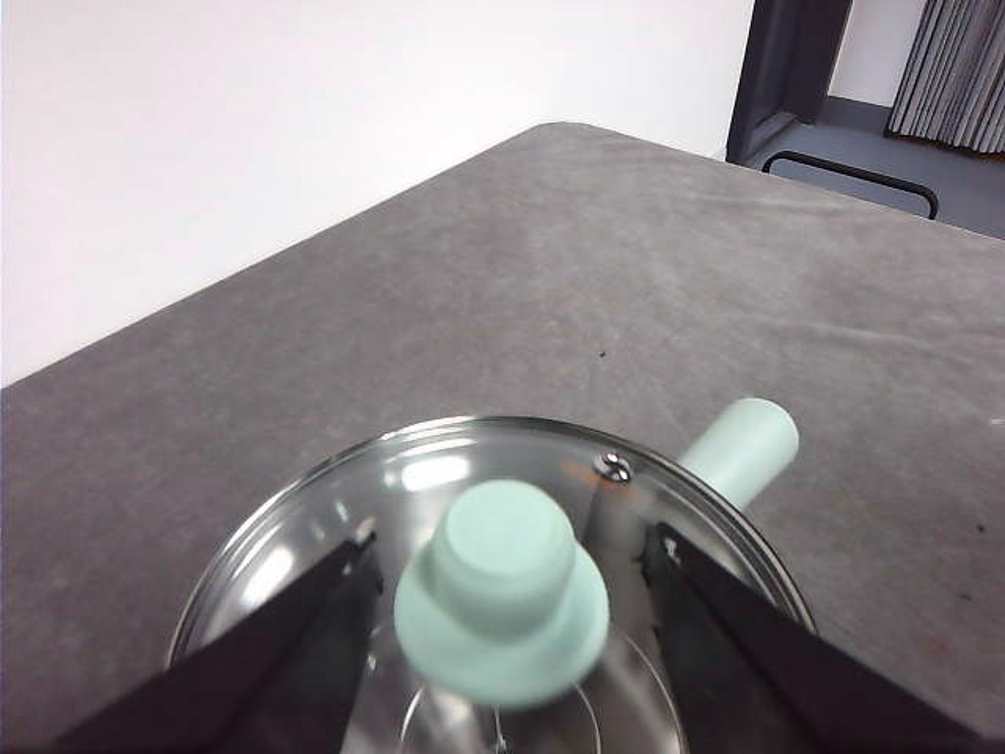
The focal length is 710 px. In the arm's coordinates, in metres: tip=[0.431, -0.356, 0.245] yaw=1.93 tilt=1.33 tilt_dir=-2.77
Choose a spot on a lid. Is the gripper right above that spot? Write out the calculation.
Lid: pixel (500, 589)
Spot straight below the gripper: (527, 702)
Error right in the image ≈ -0.005 m
Error up in the image ≈ 0.013 m
Image right, in the arm's axes = (cos(yaw), sin(yaw)) = (cos(1.93), sin(1.93)) = (-0.352, 0.936)
Image up, in the arm's axes = (-sin(yaw), cos(yaw)) = (-0.936, -0.352)
Move = error right × image right + error up × image up = -0.005 × (-0.352, 0.936) + 0.013 × (-0.936, -0.352) = (-0.010, -0.009) m
Target = tip + move = (0.431, -0.356) + (-0.010, -0.009) = (0.421, -0.365) m
Distance to move = √((-0.010)² + (-0.009)²) = 0.013 m
Lined up (within 0.02 m)? 0.013 < 0.02, so yes
